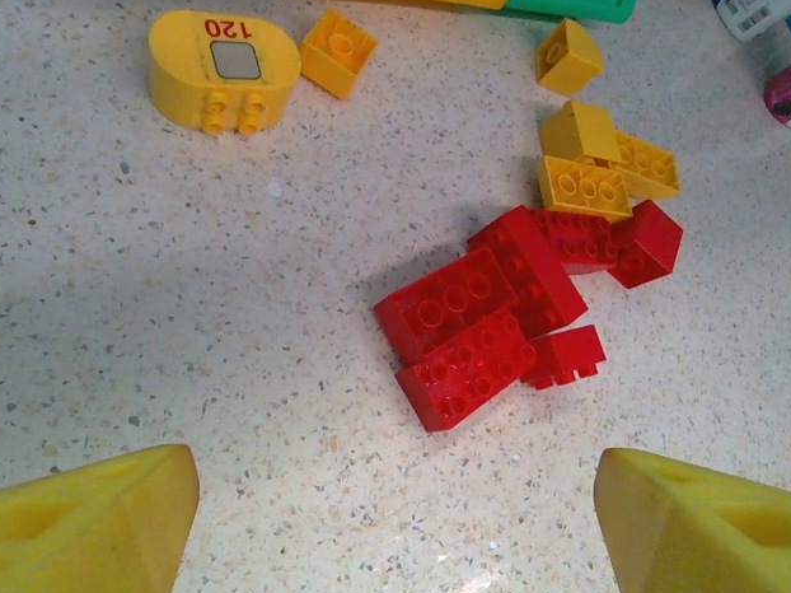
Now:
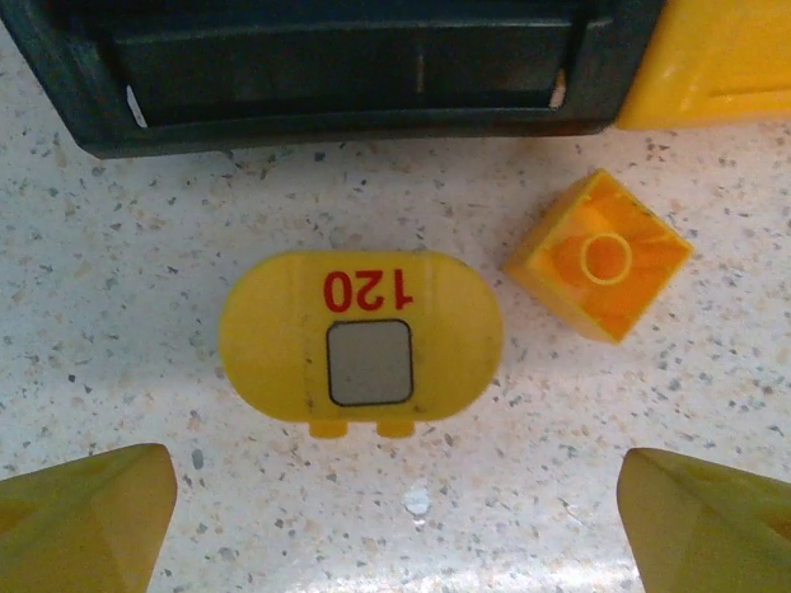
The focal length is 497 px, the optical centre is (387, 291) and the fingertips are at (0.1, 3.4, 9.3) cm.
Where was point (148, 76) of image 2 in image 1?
out of view
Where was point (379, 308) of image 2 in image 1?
[235, 37]
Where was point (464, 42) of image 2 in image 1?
out of view
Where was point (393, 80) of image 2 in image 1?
out of view
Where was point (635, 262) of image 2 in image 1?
[354, 47]
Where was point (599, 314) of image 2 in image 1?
[345, 66]
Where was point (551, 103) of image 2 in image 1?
out of view
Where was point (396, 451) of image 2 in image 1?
[255, 162]
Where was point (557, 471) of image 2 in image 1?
[350, 172]
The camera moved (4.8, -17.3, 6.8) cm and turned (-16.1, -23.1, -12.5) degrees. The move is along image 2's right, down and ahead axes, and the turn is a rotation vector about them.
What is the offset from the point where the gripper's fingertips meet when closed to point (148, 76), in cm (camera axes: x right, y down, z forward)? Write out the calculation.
In image 1: out of view, so can't triangulate
Depth ≈ 9.7 cm
Right of the camera = (x − centre x) × depth ÷ focal length = (148 − 387) × 9.7 ÷ 497 = -4.7 cm
Down from the camera = (y − centre y) × depth ÷ focal length = (76 − 291) × 9.7 ÷ 497 = -4.2 cm
Offset = (right, down, depth) − fingertips = (-4.7, -4.2, 9.7) − (0.1, 3.4, 9.3) = (-4.8, -7.6, 0.4) cm
Between the fingers? no
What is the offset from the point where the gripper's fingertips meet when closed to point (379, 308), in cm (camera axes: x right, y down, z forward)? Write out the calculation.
In image 1: (235, 37)
Lens distortion: small
Without the rotation = (235, 37) rotated by (16.1, 23.1, 12.5) degrees = (517, -178)
Shift in y = -178 − 308 = -486 px
Pixels from centre = -178 − 291 = -469 px
Depth = (focal length × move down − pixels from centre × move ahead) ÷ shift = (497 × (-17.3) − (-469) × 6.8) ÷ (-486) = (-8598.1 − (-3189.2)) ÷ (-486) = -5408.9 ÷ (-486) = 11.1 cm
Right of the camera = (x − centre x) × depth ÷ focal length = (379 − 387) × 11.1 ÷ 497 = -0.2 cm
Down from the camera = (y − centre y) × depth ÷ focal length = (308 − 291) × 11.1 ÷ 497 = 0.4 cm
Offset = (right, down, depth) − fingertips = (-0.2, 0.4, 11.1) − (0.1, 3.4, 9.3) = (-0.3, -3.0, 1.8) cm
Between the fingers? no
